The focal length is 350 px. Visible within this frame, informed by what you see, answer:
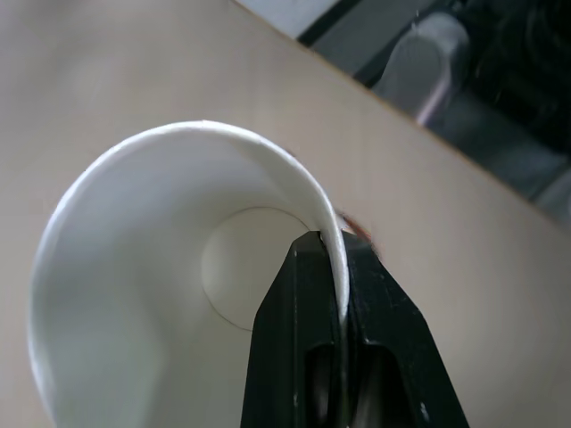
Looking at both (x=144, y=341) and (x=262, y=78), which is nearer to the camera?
(x=144, y=341)

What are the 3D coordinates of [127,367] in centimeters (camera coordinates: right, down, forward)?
(-4.0, 3.9, 8.8)

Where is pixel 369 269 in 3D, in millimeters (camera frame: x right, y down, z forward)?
(16, 10, 68)

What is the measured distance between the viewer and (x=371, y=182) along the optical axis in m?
0.26

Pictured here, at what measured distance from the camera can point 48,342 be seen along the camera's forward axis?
73 millimetres

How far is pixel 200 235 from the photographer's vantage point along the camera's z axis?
5.19 inches

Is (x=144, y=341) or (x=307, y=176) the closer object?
(x=307, y=176)

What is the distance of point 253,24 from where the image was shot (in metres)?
0.32

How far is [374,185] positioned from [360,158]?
0.02 metres

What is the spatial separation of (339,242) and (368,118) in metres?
0.22

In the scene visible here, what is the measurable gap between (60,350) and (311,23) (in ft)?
3.23

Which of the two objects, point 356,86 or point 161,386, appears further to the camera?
point 356,86

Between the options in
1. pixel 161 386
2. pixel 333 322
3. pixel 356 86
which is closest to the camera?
pixel 333 322

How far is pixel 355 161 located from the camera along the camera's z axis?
262mm

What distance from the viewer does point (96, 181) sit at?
0.234ft

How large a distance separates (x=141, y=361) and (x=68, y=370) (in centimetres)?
2.1

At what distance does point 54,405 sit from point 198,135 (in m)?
0.06

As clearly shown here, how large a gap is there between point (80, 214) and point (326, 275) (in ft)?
0.17

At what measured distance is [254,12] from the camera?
12.54 inches

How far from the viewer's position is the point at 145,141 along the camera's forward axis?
2.66 inches

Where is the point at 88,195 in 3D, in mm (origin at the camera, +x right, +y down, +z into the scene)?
(-41, -4, 72)

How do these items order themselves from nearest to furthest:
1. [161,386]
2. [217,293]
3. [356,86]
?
[161,386] → [217,293] → [356,86]

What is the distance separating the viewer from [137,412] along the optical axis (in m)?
0.08
